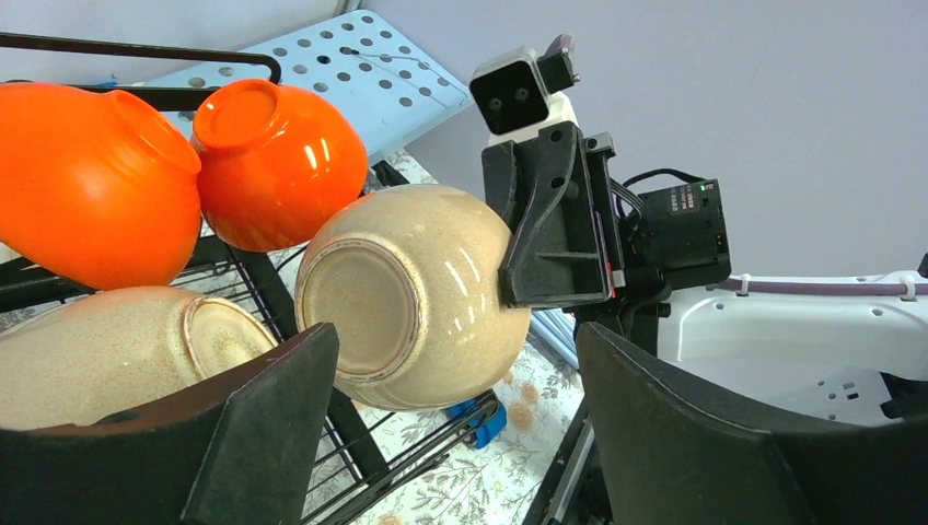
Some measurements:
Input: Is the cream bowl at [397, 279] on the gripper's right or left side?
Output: Left
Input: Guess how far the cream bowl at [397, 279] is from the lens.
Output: About 7.1 in
